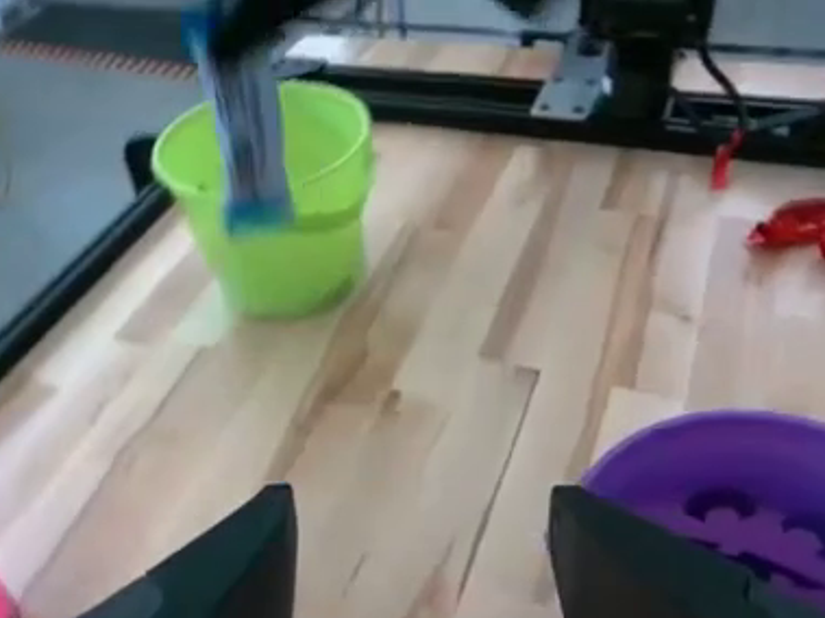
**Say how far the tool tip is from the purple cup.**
9.4 inches.

